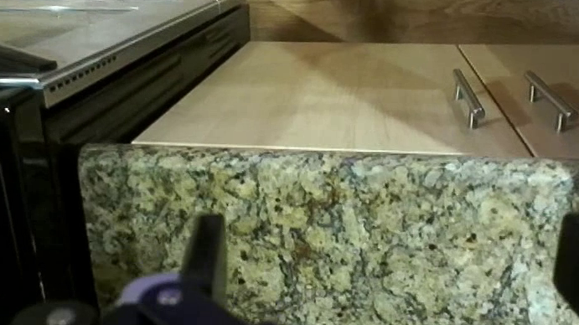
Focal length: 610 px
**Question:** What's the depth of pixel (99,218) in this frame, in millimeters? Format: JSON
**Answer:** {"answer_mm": 542}

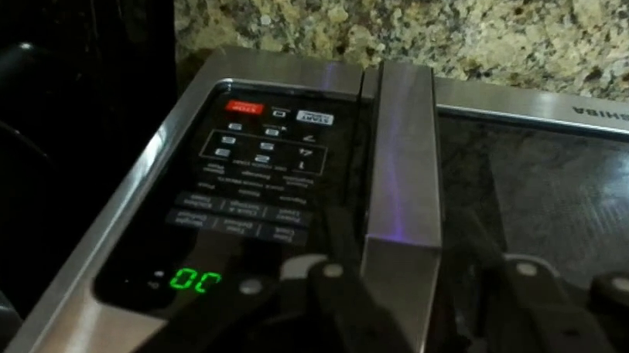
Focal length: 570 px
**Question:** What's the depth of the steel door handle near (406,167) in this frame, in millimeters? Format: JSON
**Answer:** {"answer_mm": 210}

